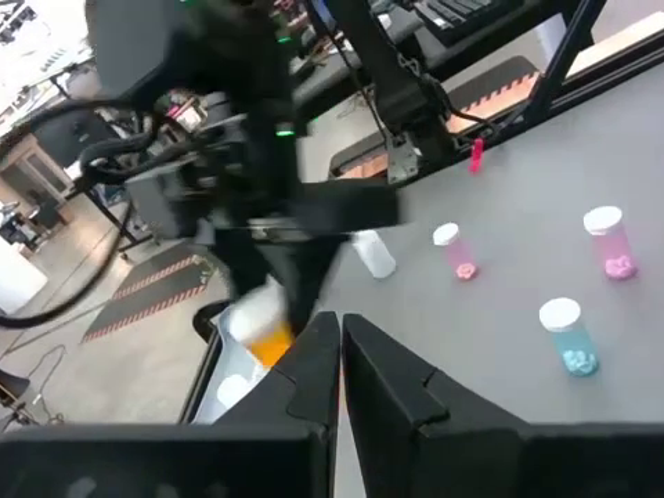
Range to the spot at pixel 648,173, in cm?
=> Around 46.0cm
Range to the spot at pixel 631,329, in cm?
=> Around 35.1cm
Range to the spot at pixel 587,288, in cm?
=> Around 39.9cm
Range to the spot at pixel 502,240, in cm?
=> Around 50.2cm
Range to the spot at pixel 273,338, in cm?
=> Around 28.0cm
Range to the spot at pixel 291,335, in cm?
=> Around 28.3cm
